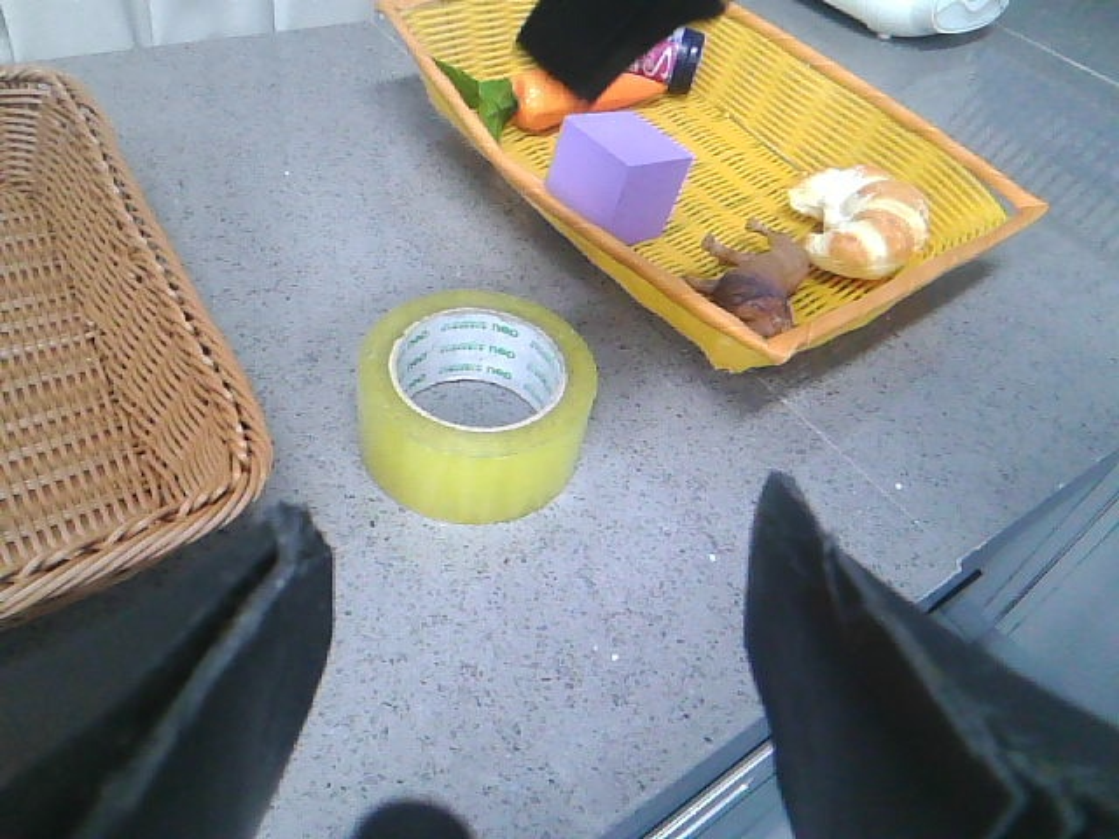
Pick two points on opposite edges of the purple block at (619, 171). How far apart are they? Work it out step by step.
Actual span ≈ 8.5 cm
Opposite edges: (560, 133), (674, 206)
Span in the image = √((674 - 560)² + (206 - 133)²) = 135 px
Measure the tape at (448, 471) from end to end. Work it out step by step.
Actual span ≈ 10.2 cm
Opposite edges: (359, 406), (590, 406)
Span in the image = 590 - 359 = 231 px
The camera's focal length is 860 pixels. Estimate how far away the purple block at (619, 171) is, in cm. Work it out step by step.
Distance from the camera = focal length · actual span / span in the image = 860 · 8.5 / 135 = 54.1 cm
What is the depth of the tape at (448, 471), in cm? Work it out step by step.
Distance from the camera = focal length · actual span / span in the image = 860 · 10.2 / 231 = 38.0 cm
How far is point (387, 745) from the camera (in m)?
0.32
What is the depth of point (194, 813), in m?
0.08
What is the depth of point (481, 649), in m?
0.35
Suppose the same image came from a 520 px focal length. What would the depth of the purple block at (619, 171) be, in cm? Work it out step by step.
Distance from the camera = focal length · actual span / span in the image = 520 · 8.5 / 135 = 32.7 cm
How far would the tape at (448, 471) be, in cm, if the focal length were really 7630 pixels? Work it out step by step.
Distance from the camera = focal length · actual span / span in the image = 7630 · 10.2 / 231 = 336.9 cm
